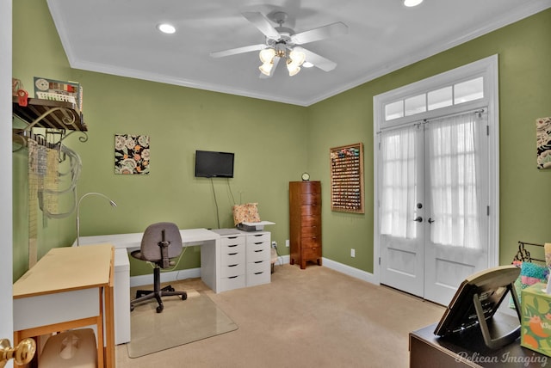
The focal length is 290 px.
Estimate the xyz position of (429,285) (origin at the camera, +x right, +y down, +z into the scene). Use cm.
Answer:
(173, 114, 330)

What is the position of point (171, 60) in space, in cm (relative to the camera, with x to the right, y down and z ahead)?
(-123, -146, 349)

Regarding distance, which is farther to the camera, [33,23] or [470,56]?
[470,56]

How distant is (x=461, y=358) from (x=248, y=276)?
3061mm

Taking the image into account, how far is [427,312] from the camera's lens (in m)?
3.03

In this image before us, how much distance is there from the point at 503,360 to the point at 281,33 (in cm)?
257

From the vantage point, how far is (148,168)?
154 inches

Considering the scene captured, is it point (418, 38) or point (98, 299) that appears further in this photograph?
point (418, 38)

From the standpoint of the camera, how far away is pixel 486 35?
2787 mm

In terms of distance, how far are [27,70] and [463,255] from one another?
3.88 m

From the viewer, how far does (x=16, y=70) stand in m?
1.57

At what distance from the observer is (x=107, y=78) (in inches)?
145

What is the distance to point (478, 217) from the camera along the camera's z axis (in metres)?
2.85

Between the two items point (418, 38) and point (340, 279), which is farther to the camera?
point (340, 279)

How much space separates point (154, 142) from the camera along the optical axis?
3951 mm

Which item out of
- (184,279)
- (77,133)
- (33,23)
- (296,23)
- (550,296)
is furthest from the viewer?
(184,279)

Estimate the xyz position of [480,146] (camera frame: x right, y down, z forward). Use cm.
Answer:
(198, -36, 283)

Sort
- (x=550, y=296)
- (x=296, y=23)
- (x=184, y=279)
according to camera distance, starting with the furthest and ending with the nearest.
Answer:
(x=184, y=279)
(x=296, y=23)
(x=550, y=296)

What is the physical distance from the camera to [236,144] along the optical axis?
4.55 m

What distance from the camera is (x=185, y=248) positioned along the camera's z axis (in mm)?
4145

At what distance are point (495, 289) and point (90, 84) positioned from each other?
14.0 feet

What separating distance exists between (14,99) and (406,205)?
3.59 metres

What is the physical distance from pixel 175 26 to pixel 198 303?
113 inches
